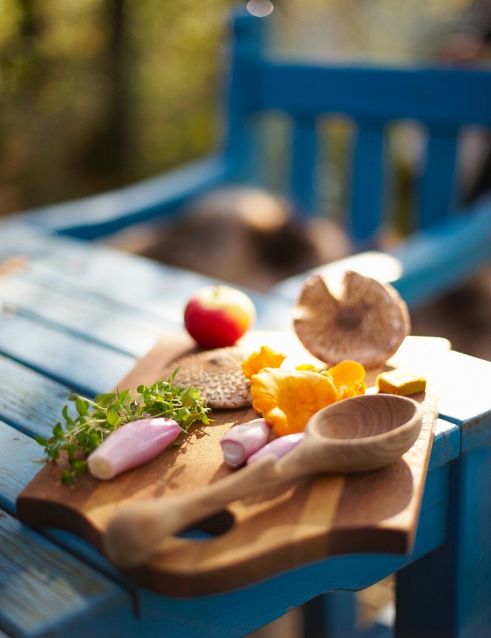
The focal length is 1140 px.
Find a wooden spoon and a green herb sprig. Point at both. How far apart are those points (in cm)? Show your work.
Wooden spoon: at (314, 453), depth ≈ 77.3 cm
Green herb sprig: at (117, 416), depth ≈ 84.0 cm
Offset across the image ≈ 14.2 cm
Depth offset = 84.0 - 77.3 = 6.7 cm
Straight-line distance = sqrt(offset across the image^2 + depth offset^2) = sqrt(14.2^2 + 6.7^2) = 15.7 cm
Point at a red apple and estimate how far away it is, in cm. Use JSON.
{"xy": [218, 316], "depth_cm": 103.0}
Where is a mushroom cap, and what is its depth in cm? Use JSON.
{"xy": [351, 320], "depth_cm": 97.7}
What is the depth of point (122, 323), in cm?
118.6
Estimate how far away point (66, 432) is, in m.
0.845
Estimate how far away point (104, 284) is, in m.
1.333
